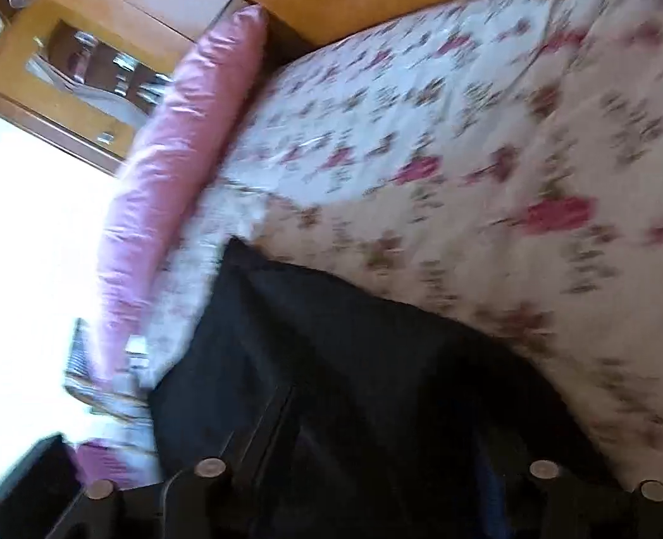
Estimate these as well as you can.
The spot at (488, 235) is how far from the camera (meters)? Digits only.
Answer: 0.154
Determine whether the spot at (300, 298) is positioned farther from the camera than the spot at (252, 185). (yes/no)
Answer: No.
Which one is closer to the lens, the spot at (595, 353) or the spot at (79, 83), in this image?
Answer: spot at (595, 353)
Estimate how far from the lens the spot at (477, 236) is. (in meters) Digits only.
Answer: 0.159
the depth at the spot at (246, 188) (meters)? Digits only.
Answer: 0.447
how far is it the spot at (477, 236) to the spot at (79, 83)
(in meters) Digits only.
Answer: 2.296
